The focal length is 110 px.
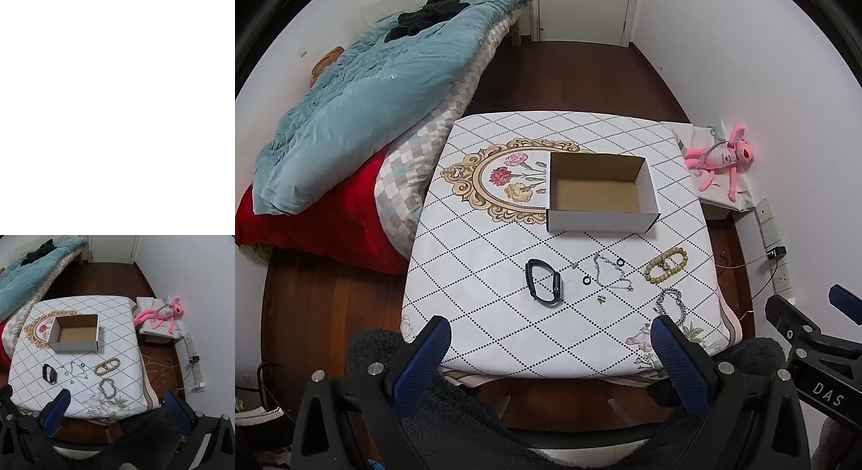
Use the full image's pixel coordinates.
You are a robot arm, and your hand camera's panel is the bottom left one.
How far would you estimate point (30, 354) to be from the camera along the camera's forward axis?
0.368 metres

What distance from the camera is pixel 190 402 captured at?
66.0cm

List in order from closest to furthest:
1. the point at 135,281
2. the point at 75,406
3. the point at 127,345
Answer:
the point at 75,406 < the point at 127,345 < the point at 135,281

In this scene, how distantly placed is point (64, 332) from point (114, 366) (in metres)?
0.255

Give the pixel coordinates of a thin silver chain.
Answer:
(78, 370)

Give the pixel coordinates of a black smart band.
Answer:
(49, 373)

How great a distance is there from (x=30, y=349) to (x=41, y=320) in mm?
166

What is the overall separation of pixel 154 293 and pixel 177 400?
1.426 m

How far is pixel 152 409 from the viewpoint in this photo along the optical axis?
359 mm

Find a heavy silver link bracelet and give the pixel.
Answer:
[108, 388]

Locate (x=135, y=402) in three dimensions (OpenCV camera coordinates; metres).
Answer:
(0.059, 0.166, 0.342)

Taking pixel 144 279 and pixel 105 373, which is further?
pixel 144 279

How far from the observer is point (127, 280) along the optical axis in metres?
1.435

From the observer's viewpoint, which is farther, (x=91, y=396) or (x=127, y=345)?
(x=127, y=345)

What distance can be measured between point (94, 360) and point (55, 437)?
2.404 ft

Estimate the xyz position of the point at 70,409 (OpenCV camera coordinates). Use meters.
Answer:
(-0.155, 0.185, 0.310)

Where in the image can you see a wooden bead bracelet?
(107,368)

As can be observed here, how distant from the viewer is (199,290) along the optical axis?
514 millimetres

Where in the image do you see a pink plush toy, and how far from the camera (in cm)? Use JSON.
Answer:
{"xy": [165, 314], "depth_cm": 81.3}

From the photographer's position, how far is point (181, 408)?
0.230 ft

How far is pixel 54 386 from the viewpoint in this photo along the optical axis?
1.096ft

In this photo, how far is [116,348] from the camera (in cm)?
42.3
